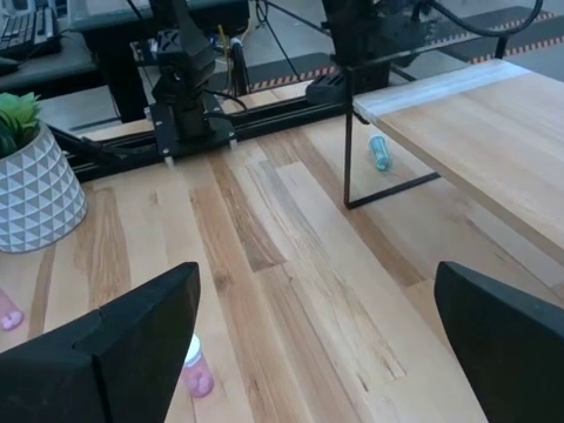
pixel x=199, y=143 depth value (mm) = 607
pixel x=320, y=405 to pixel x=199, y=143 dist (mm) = 434
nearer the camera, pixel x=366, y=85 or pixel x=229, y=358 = pixel x=229, y=358
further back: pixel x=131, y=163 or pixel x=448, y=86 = pixel x=131, y=163
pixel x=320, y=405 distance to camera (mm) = 305
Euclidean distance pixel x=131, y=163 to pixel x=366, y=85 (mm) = 384
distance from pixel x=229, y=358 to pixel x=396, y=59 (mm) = 359
